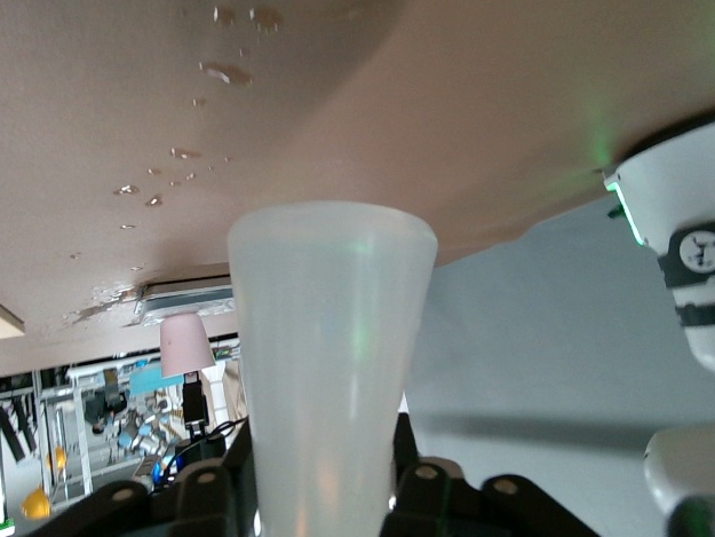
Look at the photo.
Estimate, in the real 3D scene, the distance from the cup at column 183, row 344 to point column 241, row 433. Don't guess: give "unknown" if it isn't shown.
The actual distance between the cup at column 183, row 344 and point column 241, row 433 is close to 52.5 cm.

